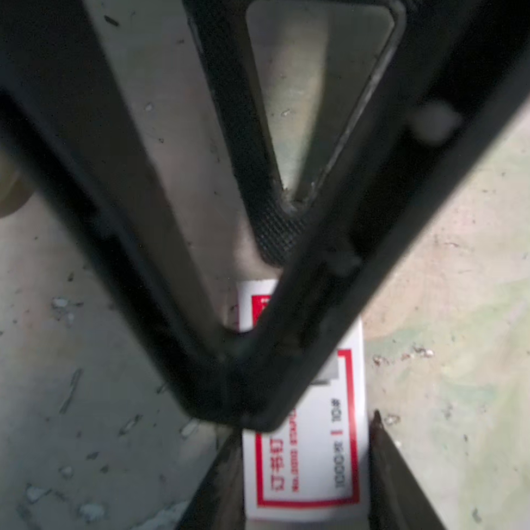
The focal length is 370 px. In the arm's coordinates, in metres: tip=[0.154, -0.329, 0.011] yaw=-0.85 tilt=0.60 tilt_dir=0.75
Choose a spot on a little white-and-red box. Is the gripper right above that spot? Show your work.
Little white-and-red box: at (306, 470)
Going straight down, the gripper lands at: (302, 445)
Gap right in the image ≈ 0.001 m
Gap up in the image ≈ -0.001 m
Image right, in the arm's axes = (cos(yaw), sin(yaw)) = (cos(-0.85), sin(-0.85)) = (0.660, -0.751)
Image up, in the arm's axes = (-sin(yaw), cos(yaw)) = (0.751, 0.660)
Move = gap right * image right + gap up * image up = 0.001 * (0.660, -0.751) + (-0.001) * (0.751, 0.660) = (0.000, -0.001) m
New position = tip + move = (0.154, -0.329) + (0.000, -0.001) = (0.154, -0.330) m
Length of the move = sqrt(0.000^2 + (-0.001)^2) = 0.001 m
Lined up (within 0.02 m)? 0.001 < 0.02, so yes
